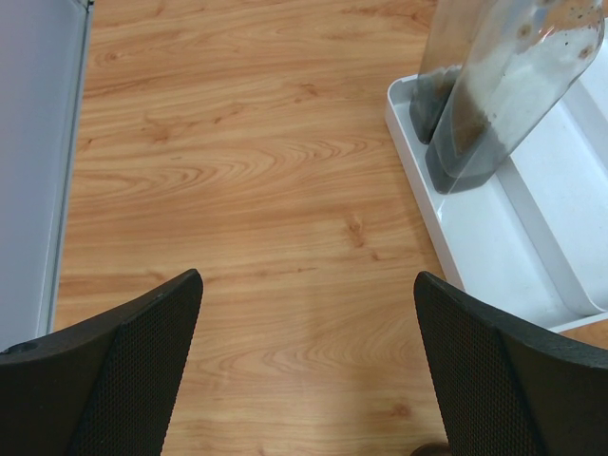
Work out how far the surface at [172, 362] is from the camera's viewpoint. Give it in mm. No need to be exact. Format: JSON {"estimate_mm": 119}
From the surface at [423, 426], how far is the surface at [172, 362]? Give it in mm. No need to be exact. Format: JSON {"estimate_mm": 280}
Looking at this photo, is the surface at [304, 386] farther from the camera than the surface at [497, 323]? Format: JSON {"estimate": true}
